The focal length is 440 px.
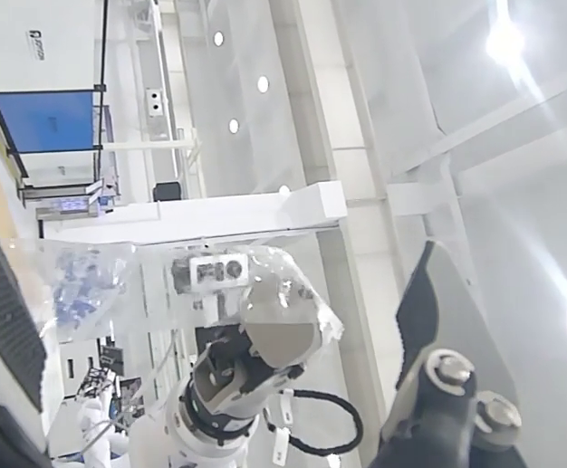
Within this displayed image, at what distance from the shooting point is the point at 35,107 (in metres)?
3.89

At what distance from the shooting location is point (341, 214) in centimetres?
797.0

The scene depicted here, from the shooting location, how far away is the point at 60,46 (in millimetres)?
3156

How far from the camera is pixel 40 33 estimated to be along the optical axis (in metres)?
2.94

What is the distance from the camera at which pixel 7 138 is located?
4305 mm

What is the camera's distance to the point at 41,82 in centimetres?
351.5

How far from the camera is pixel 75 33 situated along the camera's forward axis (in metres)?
3.06

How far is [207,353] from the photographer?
311mm

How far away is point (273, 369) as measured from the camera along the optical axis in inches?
11.33
